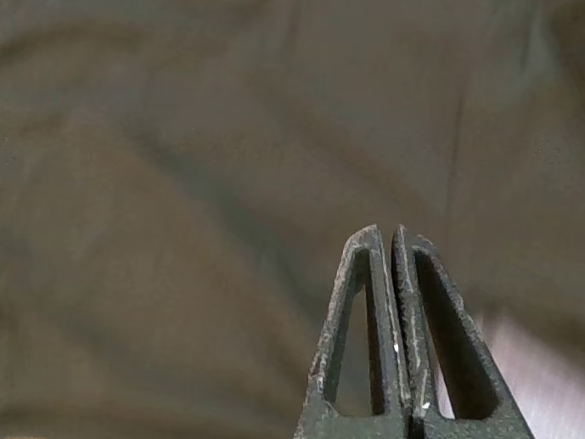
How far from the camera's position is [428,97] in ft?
0.818

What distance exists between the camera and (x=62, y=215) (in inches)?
14.99

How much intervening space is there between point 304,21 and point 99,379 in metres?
0.265

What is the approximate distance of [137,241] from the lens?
1.128ft

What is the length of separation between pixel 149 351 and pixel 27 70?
0.659 feet

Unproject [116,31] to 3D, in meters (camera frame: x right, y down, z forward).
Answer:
(-0.101, -0.108, 0.331)

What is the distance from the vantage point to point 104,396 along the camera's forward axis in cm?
37.4

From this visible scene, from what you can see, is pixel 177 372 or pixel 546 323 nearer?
pixel 546 323

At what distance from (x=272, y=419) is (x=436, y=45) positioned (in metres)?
0.212

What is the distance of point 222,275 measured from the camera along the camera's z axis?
1.013 feet

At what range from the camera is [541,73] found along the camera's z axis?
225 mm

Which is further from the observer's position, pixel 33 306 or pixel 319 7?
pixel 33 306

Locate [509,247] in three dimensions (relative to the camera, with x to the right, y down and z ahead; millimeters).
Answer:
(96, 12, 234)

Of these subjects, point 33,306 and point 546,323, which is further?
point 33,306

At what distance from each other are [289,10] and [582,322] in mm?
203

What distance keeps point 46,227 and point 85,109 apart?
87mm

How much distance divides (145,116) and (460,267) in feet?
0.653

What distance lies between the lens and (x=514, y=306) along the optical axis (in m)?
0.237

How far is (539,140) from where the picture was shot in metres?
0.228

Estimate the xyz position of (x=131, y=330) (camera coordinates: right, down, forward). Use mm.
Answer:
(-101, 70, 352)

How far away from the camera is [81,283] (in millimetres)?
371
